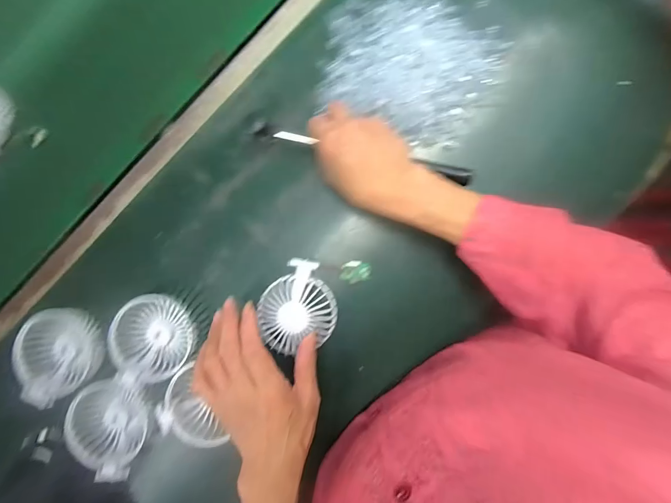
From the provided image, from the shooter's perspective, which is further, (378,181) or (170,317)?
(170,317)

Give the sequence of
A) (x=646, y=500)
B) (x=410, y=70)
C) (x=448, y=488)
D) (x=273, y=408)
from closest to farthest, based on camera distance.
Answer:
(x=646, y=500), (x=448, y=488), (x=273, y=408), (x=410, y=70)

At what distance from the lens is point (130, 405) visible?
16.00 inches

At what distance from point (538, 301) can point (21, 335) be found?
529 millimetres

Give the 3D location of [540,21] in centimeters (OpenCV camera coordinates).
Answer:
(23.5, -26.4, 40.6)

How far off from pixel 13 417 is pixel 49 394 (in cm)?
19.0

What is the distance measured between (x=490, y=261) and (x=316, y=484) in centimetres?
28.2

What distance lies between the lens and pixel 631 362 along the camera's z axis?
0.234m

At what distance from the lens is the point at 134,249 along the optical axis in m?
0.410

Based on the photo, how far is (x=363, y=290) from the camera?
409 millimetres

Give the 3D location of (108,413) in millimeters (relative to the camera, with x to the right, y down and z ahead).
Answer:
(-258, 185, 404)

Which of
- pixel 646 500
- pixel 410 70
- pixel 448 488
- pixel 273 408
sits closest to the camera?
pixel 646 500

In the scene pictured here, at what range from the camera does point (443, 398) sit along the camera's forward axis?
30.6 centimetres

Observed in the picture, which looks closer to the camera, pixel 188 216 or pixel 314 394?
pixel 314 394

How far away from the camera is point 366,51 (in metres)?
0.400

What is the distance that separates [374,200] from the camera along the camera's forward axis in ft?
1.116

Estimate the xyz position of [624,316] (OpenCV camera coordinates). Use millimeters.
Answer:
(206, 46, 254)

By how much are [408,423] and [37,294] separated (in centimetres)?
44.6

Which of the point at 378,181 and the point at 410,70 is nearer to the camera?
the point at 378,181

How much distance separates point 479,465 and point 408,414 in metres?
0.081

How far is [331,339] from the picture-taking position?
0.406 m

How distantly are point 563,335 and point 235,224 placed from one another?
1.136ft

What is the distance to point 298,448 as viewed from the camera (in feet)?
1.046
